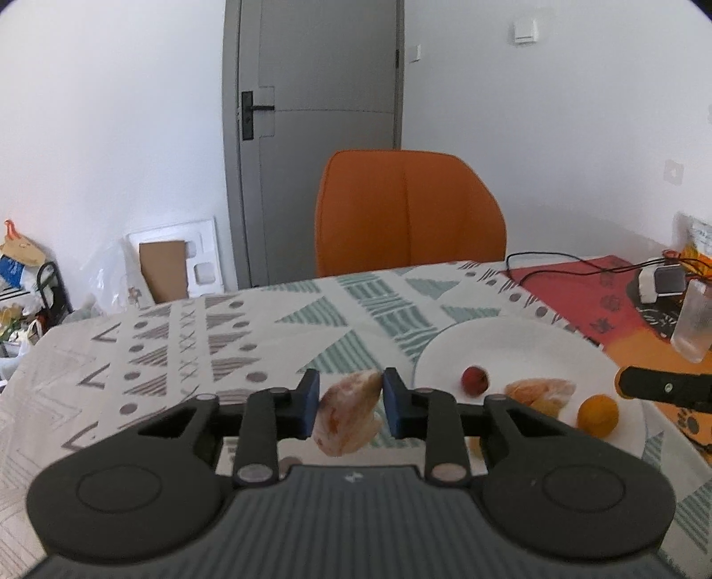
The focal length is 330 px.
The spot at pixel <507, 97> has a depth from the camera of 34 in.
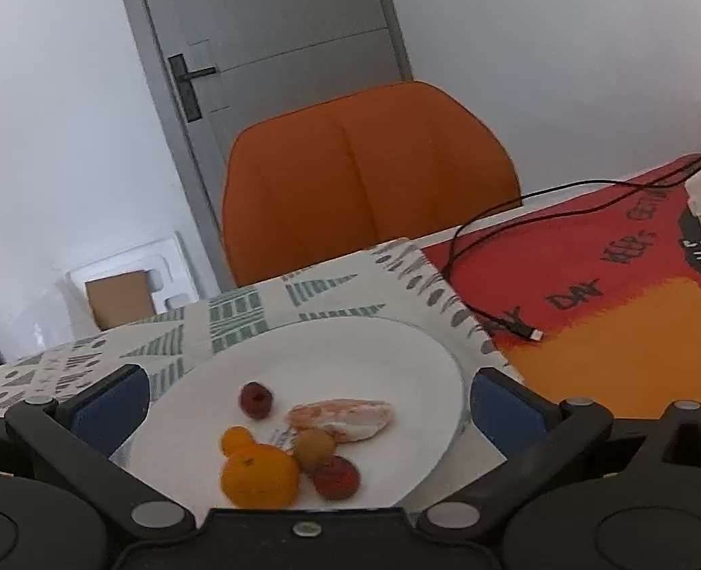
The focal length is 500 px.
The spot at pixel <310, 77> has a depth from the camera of 62 in.
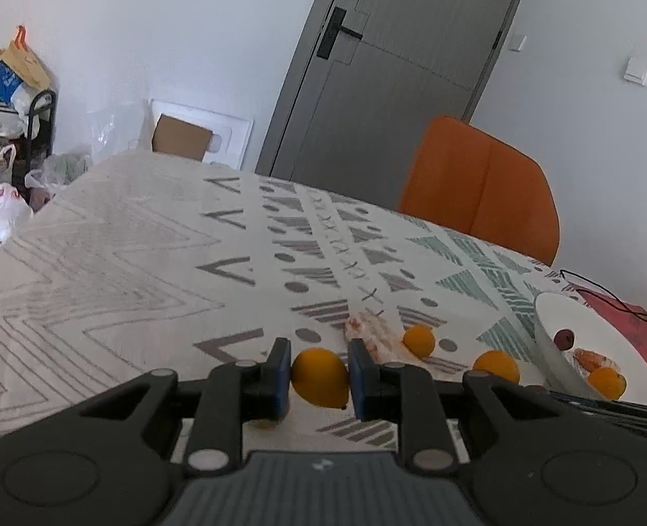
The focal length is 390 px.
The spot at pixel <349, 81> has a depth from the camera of 59 in.
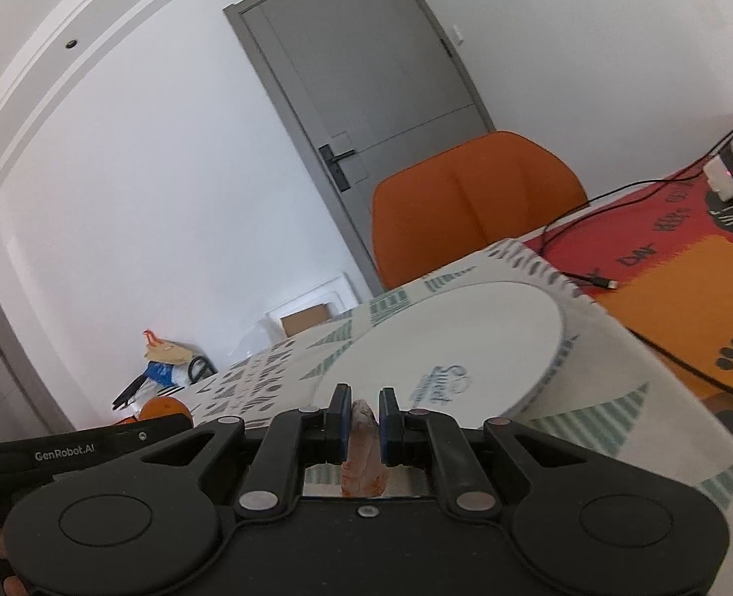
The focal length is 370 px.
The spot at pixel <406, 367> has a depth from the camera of 13 in.
